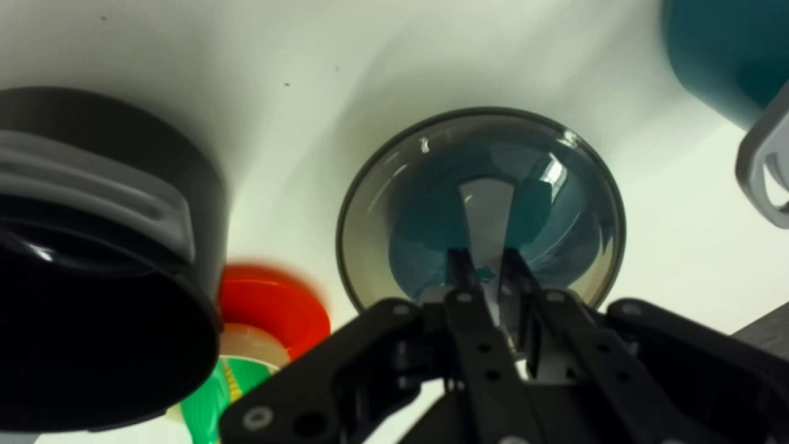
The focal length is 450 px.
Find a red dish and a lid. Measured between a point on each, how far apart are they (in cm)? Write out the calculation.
Red dish: pixel (267, 300), depth ≈ 24.8 cm
Lid: pixel (486, 180), depth ≈ 17.5 cm
Offset across the image ≈ 12.0 cm
Depth offset = 24.8 − 17.5 = 7.3 cm
Total distance = √(offset across the image² + depth offset²) = √(12.0² + 7.3²) = 14.0 cm
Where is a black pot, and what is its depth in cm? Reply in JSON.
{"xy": [113, 199], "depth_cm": 12.0}
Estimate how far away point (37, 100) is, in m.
0.153
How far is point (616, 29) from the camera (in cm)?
19.1
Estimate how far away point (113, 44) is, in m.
0.166
